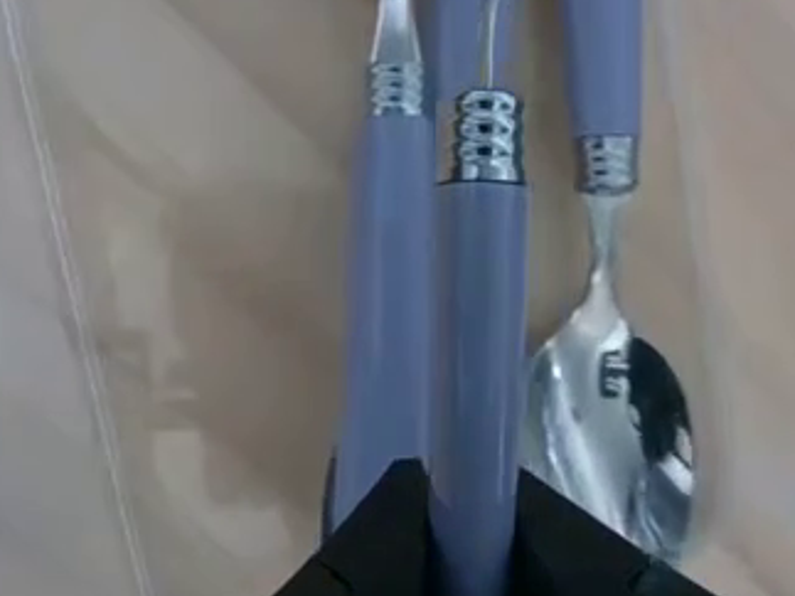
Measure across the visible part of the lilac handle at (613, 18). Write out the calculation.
Actual size ≈ 1.5 cm
Edge pixels: (564, 21), (640, 17)
Size in pixels = √((640 - 564)² + (21 - 17)²) = 76 px
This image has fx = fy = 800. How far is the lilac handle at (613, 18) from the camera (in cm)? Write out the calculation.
Depth = focal length · actual size / size in pixels = 800 · 1.5 / 76 = 15.8 cm
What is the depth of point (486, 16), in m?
0.146
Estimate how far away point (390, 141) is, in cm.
14.3
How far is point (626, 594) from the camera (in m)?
0.068
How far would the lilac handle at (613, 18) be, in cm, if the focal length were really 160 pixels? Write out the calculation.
Depth = focal length · actual size / size in pixels = 160 · 1.5 / 76 = 3.2 cm
